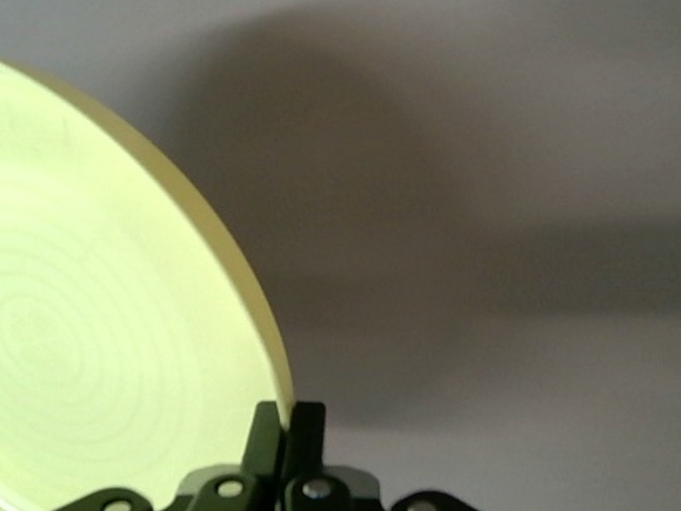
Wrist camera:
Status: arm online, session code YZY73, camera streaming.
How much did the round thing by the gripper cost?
I can't tell its price from a photo.
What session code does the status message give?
The session code is YZY73.
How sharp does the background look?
Soft, dim and a bit grainy
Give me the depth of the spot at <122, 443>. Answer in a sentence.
The spot at <122, 443> sits about 19.7 centimetres away.
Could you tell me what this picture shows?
A black gripper is at the rim of a round, pale yellow-green object that looks like a plate, with a dark shadow on the plain grey surface behind it.
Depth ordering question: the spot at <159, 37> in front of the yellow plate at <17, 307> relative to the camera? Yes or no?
no
